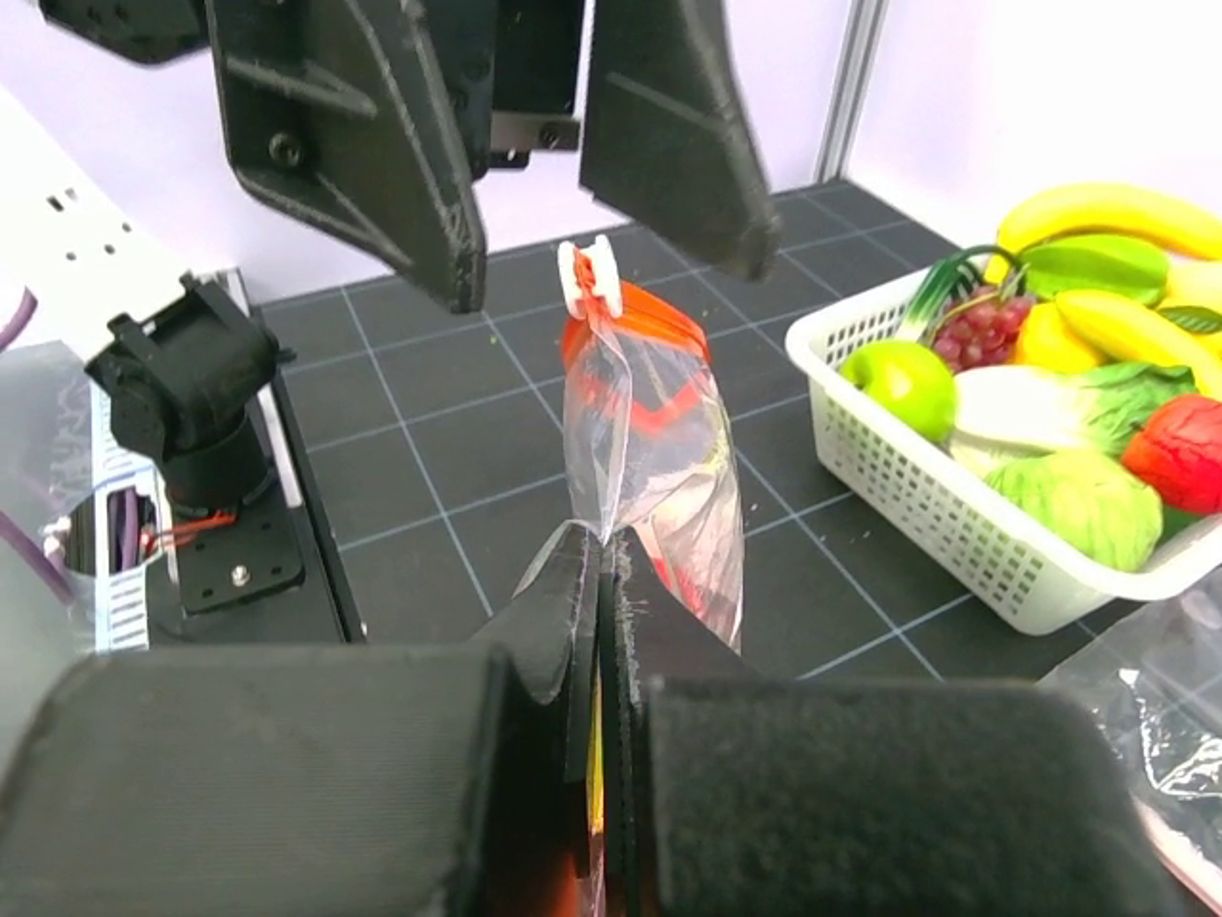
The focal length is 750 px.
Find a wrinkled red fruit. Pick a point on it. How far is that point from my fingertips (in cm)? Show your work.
Where the fingertips would meet: pixel (599, 548), depth ≈ 14.9 cm
Wrinkled red fruit: pixel (1173, 453), depth ≈ 41.4 cm
Forward = object depth − fingertip depth = 41.4 − 14.9 = 26.5 cm
Right of the fingertips ≈ 31.6 cm
Down from the fingertips ≈ -2.0 cm
Distance = √(forward² + right² + down²) = √(26.5² + 31.6² + (-2.0)²) = 41.3 cm
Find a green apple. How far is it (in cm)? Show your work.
Location: (905, 377)
Edges: (863, 346), (954, 413)
Size in the image = √((954 − 863)² + (413 − 346)²) = 113 px
Physical size ≈ 7.1 cm
Distance = focal length × physical size / size in the image = 750 × 7.1 / 113 = 47.1 cm
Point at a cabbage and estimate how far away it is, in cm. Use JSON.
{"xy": [1089, 501], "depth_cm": 39.9}
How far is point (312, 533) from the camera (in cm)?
49.2
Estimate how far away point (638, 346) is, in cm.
15.5
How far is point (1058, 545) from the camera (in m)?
0.367
